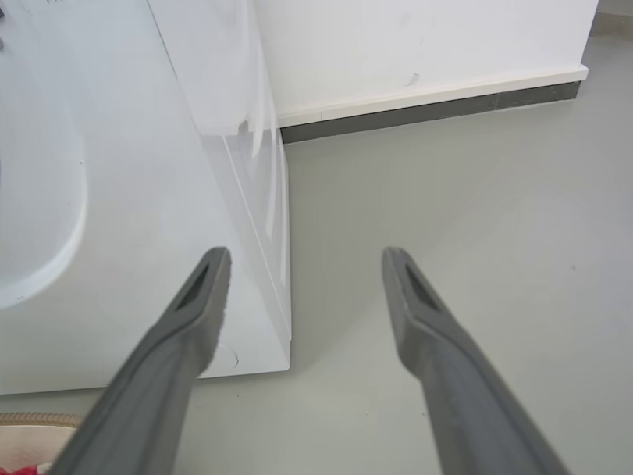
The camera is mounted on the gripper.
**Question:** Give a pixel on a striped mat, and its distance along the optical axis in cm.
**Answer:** No striped mat in this image

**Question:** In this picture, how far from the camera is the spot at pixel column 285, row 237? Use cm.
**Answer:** 63 cm

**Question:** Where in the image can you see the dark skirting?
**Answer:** column 426, row 108

